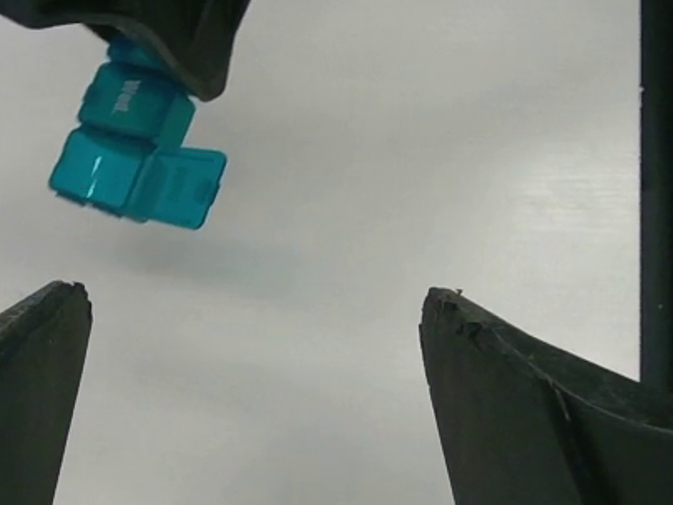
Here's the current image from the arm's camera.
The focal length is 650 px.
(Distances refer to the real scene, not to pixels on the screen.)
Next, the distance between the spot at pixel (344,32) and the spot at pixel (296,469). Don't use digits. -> Twenty-five centimetres.
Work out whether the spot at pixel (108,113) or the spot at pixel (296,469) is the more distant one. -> The spot at pixel (296,469).
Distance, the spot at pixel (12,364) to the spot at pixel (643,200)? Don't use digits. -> Thirty-two centimetres.
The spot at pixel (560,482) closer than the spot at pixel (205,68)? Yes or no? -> Yes.
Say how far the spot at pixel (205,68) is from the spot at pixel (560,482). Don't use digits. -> Twenty centimetres.
